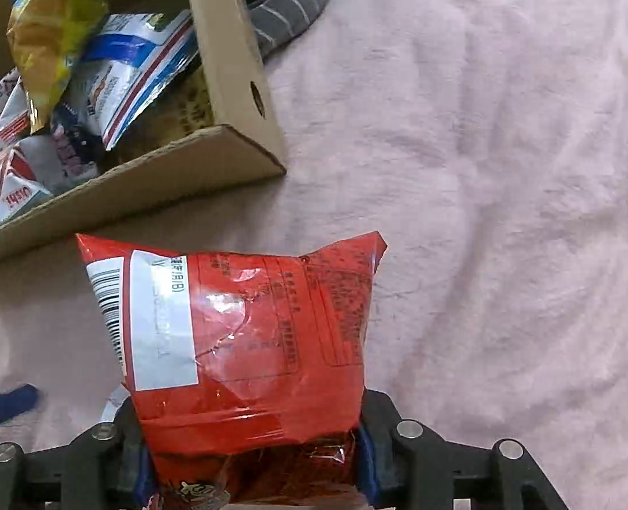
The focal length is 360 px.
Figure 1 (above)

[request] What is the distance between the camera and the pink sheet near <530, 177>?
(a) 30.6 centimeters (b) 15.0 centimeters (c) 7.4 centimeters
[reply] b
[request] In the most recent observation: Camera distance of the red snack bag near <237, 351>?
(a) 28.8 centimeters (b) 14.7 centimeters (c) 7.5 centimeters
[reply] c
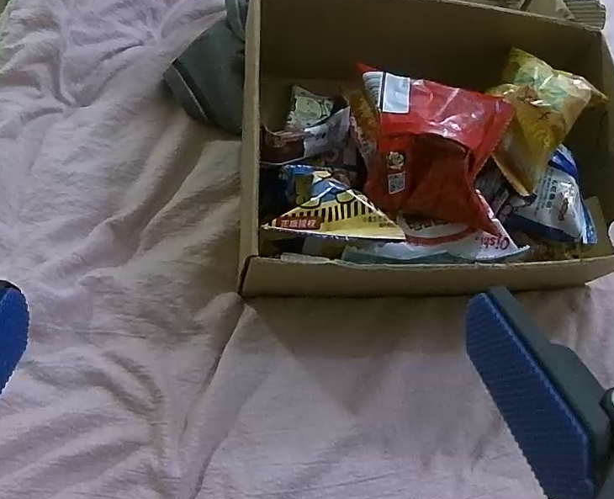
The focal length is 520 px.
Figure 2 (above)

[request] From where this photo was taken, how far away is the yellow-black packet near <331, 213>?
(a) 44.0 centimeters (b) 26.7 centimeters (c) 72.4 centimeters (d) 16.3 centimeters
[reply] b
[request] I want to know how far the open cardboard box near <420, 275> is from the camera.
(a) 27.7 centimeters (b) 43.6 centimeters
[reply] a
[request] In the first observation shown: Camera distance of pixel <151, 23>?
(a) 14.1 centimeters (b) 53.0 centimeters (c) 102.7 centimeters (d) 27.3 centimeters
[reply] a
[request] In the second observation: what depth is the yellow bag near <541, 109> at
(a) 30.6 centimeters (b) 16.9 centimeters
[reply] a
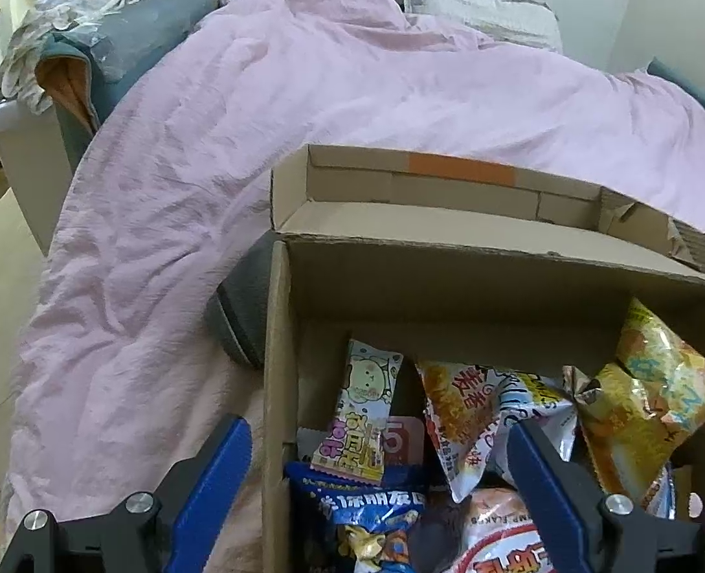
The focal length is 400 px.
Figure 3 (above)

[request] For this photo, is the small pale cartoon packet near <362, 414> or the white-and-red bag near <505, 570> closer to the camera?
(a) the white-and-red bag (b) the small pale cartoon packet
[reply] a
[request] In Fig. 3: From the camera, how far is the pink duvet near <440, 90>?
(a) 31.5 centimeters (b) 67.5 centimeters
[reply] b
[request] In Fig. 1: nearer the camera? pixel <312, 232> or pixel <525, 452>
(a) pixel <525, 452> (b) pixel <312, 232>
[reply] a
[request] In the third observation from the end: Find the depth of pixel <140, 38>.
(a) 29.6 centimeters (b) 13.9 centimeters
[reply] b
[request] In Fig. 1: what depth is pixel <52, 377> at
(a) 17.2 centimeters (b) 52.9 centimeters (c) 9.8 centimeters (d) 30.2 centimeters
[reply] a
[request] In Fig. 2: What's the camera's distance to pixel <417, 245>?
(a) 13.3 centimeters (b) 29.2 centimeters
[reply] b
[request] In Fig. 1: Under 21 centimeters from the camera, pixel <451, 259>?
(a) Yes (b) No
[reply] a
